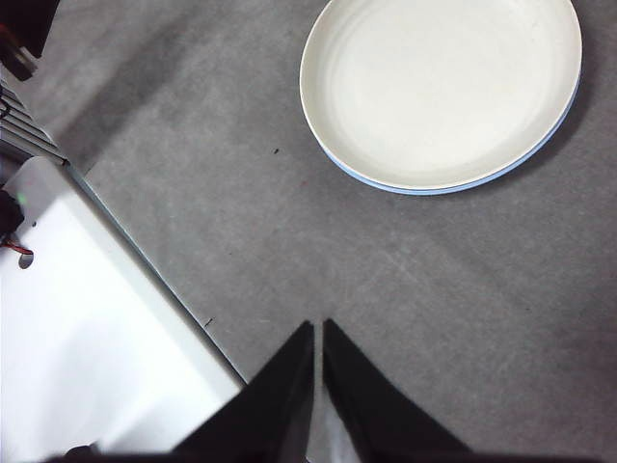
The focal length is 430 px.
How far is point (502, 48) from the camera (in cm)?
33.3
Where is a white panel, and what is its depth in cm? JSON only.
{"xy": [87, 347], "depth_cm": 38.6}
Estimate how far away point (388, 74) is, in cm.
36.1
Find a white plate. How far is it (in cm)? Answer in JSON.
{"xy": [442, 89], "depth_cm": 34.1}
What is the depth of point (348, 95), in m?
0.367
